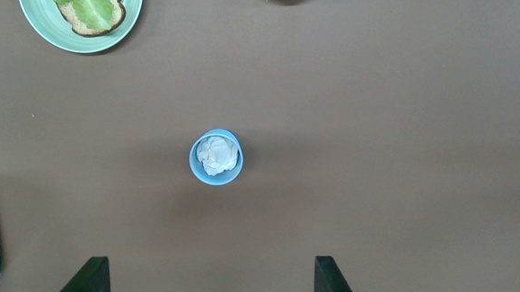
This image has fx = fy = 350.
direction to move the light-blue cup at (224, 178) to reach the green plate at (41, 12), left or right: left
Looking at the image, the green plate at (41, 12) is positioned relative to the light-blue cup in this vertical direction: up.
